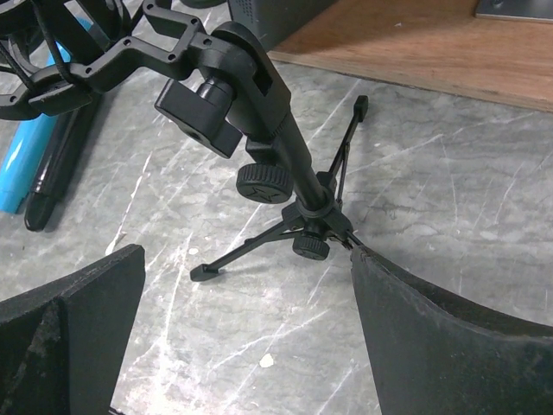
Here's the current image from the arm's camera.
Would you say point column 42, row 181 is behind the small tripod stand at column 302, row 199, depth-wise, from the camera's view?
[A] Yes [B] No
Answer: [A]
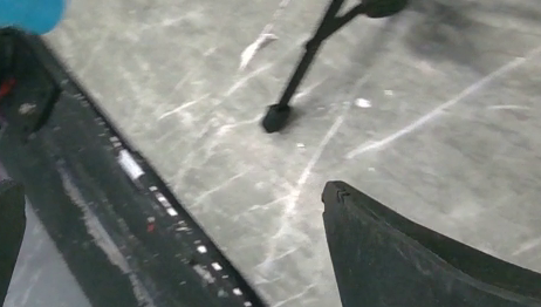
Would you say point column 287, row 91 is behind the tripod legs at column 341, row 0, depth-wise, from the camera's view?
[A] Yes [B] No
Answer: [A]
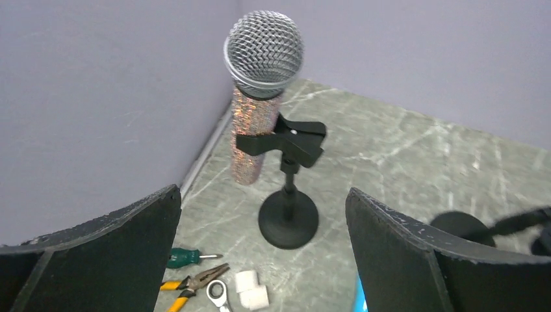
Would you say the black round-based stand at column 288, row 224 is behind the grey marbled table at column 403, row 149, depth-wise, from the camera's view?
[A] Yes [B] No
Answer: [B]
